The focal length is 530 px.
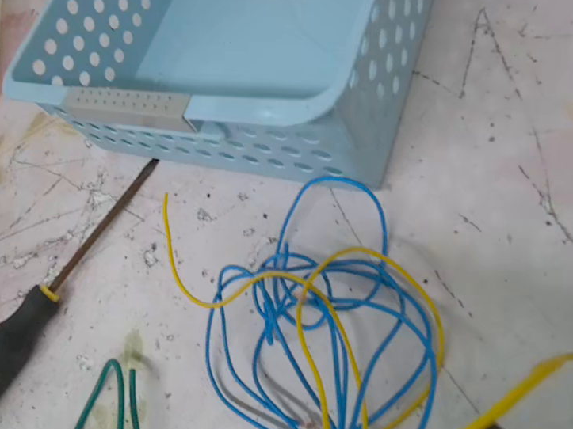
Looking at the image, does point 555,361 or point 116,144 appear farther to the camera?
point 116,144

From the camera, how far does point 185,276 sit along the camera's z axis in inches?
11.09

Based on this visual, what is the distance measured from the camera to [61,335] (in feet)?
0.97

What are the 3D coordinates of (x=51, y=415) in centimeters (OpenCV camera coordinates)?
(-12.7, 10.0, 27.9)

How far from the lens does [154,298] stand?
284mm

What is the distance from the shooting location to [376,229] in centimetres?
25.5

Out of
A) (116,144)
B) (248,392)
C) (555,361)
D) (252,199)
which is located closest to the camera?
(555,361)

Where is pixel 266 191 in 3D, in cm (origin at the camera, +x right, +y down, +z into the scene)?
(-1.3, -1.2, 28.4)

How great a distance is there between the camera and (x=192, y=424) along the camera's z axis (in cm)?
24.9

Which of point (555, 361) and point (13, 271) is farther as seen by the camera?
point (13, 271)

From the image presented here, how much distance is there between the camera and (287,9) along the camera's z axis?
329mm

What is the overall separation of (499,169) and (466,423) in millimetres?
97

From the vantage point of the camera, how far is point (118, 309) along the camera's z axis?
290 millimetres

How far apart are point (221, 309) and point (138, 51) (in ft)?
0.63

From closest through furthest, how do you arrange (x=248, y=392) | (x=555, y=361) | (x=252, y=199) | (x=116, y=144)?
(x=555, y=361) < (x=248, y=392) < (x=252, y=199) < (x=116, y=144)

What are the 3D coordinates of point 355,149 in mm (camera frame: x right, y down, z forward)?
(26, -25, 220)

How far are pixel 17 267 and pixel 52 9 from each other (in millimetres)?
159

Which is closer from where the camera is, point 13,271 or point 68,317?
point 68,317

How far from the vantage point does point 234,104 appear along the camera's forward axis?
203 mm

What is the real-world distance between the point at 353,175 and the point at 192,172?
106mm

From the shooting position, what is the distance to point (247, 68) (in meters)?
0.32

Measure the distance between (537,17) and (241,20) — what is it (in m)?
0.17

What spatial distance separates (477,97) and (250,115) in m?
0.12
